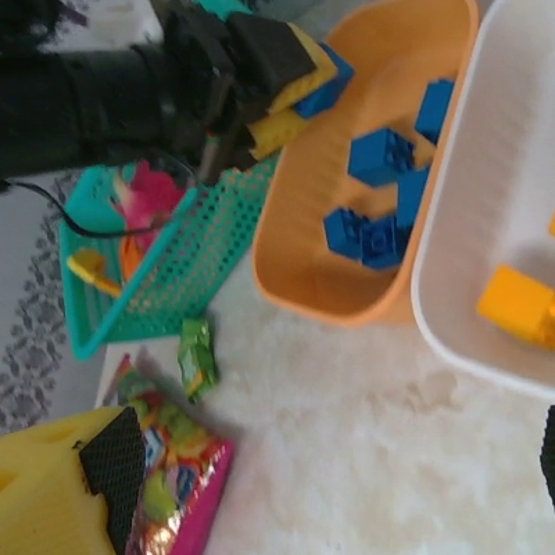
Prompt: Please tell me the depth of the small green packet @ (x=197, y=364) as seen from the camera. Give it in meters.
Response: 0.522 meters

